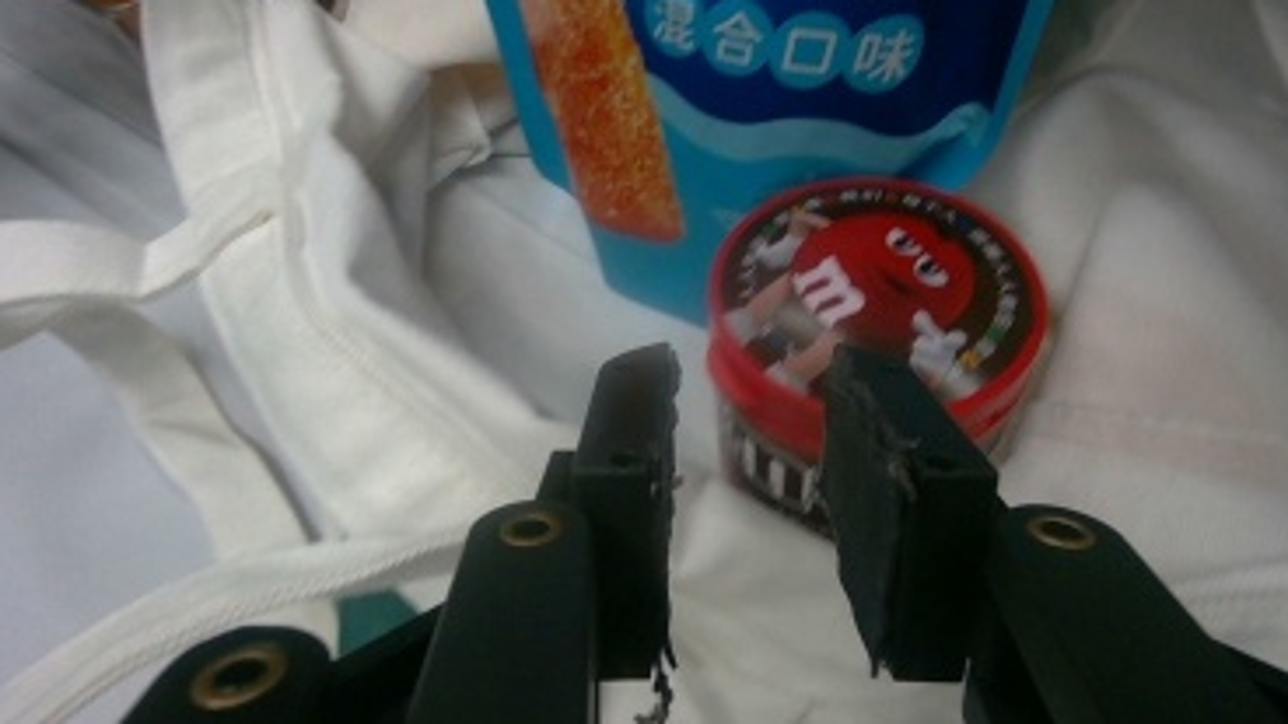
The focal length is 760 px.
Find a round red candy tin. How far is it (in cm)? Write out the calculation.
Location: (869, 264)
Opposite edges: (722, 408), (1022, 248)
Size in pixels = √((1022 − 722)² + (408 − 248)²) = 340 px
True size ≈ 6.7 cm
Depth = focal length × true size ÷ size in pixels = 760 × 6.7 ÷ 340 = 15.0 cm
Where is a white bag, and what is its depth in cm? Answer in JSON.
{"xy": [379, 253], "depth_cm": 18.2}
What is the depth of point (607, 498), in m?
0.075
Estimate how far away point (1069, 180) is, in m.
0.190
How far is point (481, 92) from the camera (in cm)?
27.1
